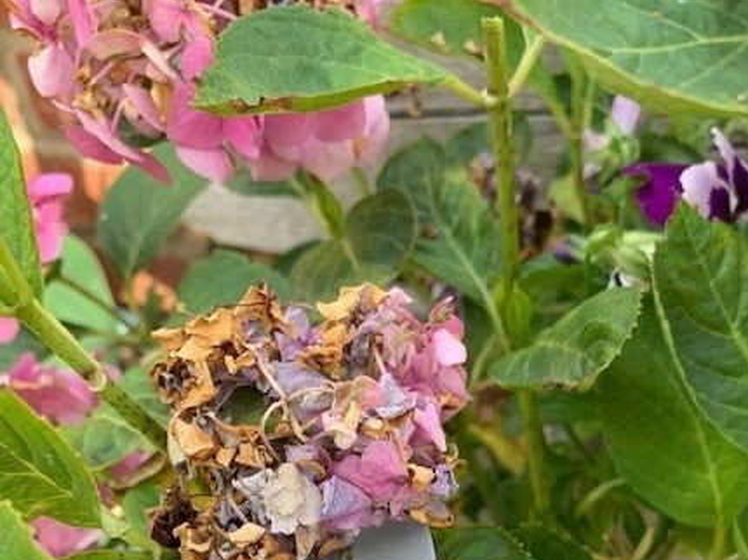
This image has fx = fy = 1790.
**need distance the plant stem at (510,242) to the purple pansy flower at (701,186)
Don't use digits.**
six centimetres

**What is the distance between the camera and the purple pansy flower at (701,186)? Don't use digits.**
fifty-six centimetres

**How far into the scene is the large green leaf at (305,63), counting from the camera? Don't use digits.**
forty-eight centimetres

